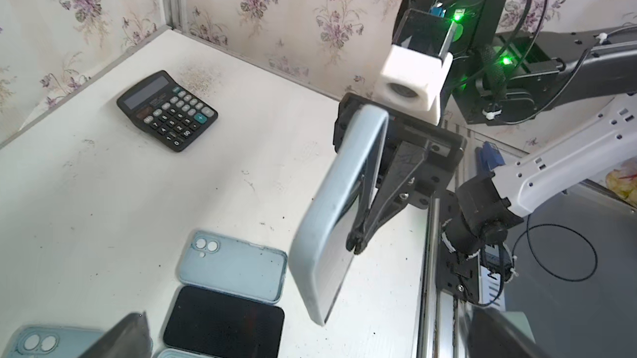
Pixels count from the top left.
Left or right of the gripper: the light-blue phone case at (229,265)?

left

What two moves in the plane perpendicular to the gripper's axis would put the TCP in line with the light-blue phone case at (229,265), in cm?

11.9 to the left and 28.7 down

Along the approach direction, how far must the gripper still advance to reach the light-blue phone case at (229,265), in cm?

30.1

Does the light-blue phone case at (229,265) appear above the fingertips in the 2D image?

yes

